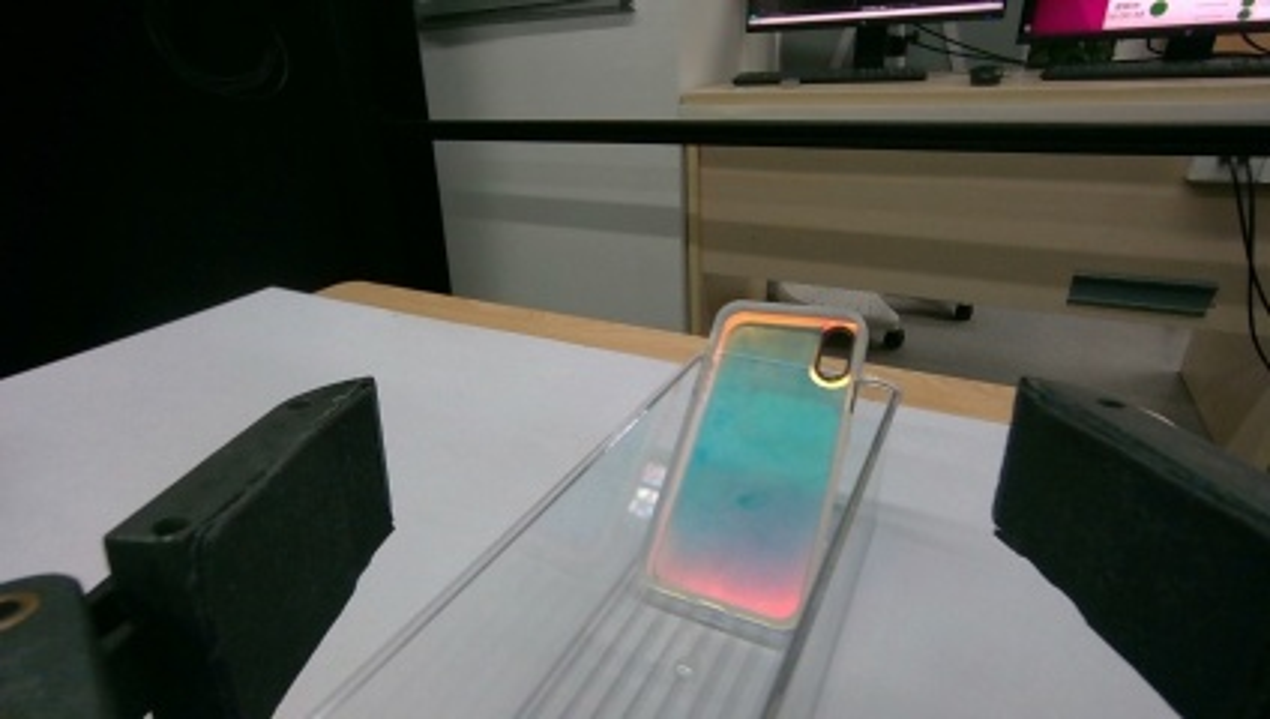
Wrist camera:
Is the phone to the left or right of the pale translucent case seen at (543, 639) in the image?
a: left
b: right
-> b
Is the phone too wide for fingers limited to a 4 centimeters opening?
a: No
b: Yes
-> b
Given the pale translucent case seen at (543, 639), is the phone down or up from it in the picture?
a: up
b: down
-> a
